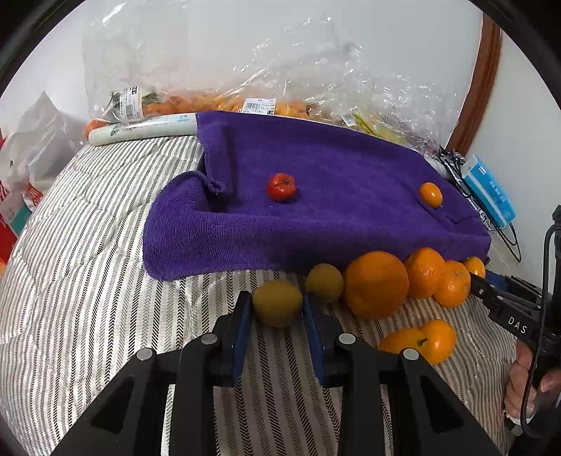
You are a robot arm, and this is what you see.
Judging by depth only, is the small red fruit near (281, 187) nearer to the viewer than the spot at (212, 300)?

nope

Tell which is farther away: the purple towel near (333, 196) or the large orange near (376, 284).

the purple towel

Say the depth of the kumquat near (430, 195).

219 millimeters

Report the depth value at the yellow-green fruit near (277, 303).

108 millimeters

